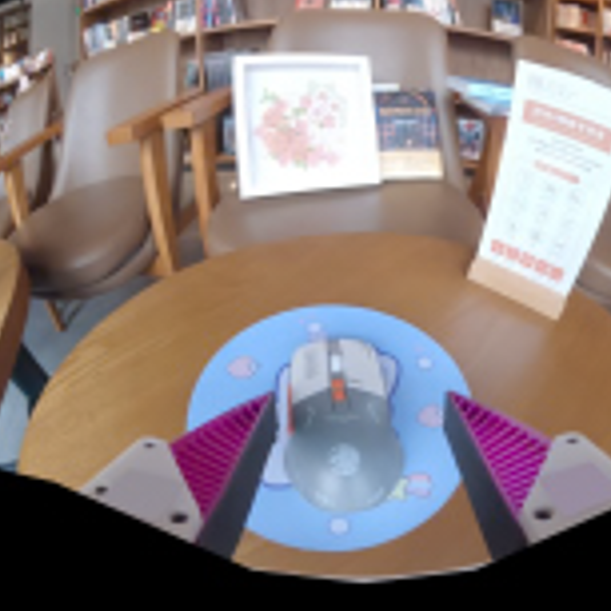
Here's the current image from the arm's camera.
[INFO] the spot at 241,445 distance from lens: 118 mm
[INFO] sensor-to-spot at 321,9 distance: 651 mm
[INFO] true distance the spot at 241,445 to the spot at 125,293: 1162 mm
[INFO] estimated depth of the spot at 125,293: 1105 mm
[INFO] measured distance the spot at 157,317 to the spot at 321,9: 841 mm
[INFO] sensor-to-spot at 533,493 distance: 69 mm
